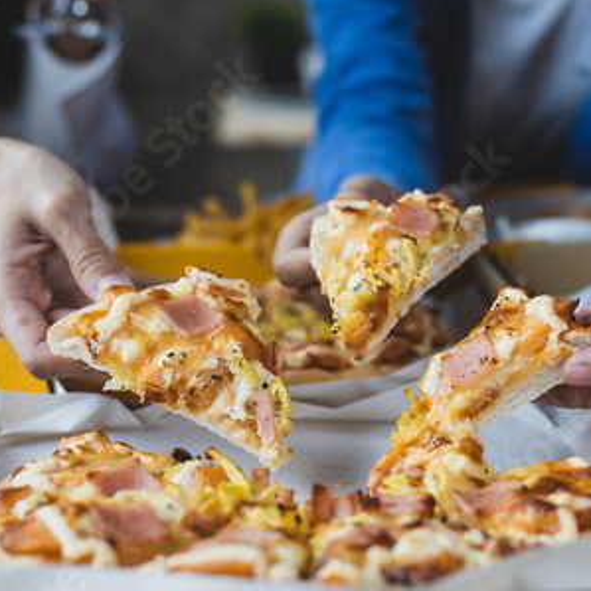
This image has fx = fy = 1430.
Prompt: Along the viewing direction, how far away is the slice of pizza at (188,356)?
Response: 56.8 cm

